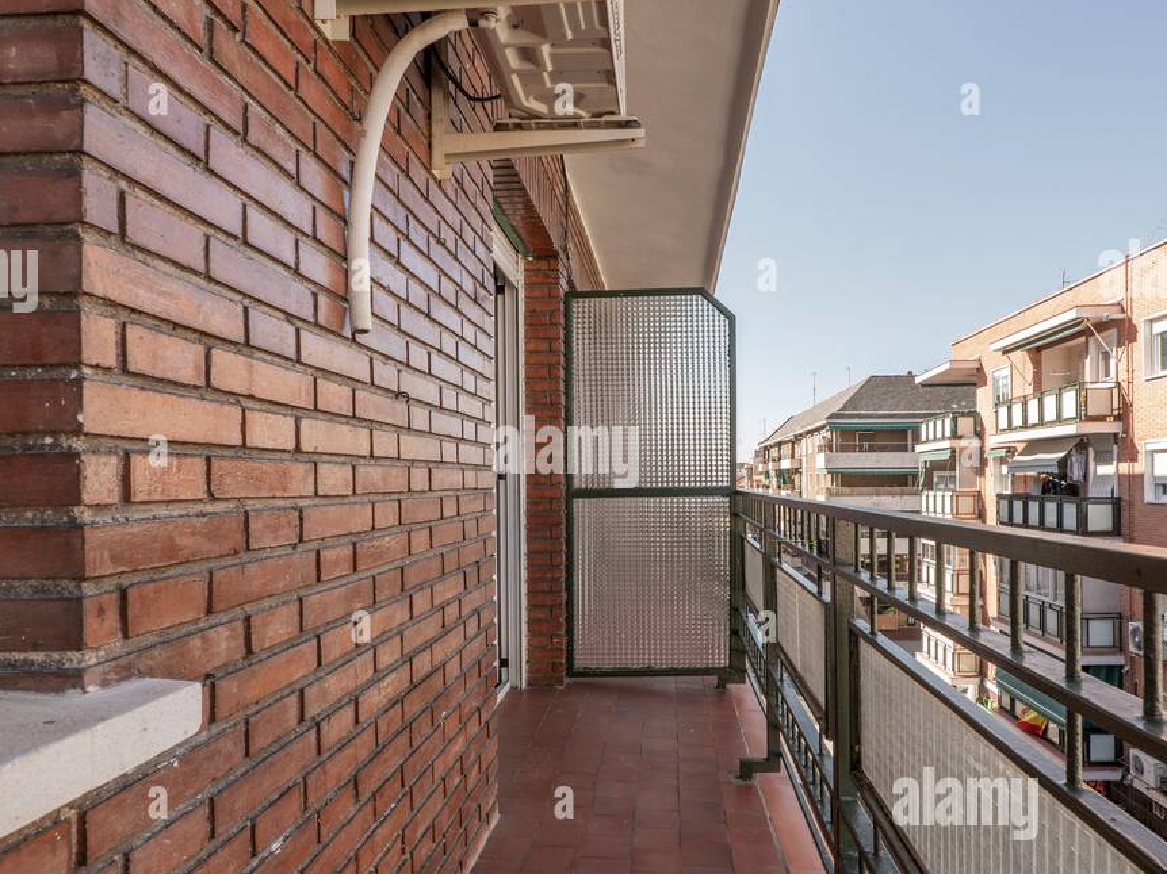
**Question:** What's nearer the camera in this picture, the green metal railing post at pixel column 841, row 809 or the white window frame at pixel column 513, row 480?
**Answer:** The green metal railing post

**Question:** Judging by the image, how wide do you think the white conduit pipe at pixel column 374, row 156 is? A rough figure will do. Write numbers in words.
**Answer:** Four centimetres

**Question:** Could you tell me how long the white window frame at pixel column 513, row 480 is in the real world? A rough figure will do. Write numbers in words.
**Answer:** Two hundred ten centimetres

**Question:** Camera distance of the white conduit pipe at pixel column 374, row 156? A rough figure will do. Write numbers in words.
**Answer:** One hundred sixty-two centimetres

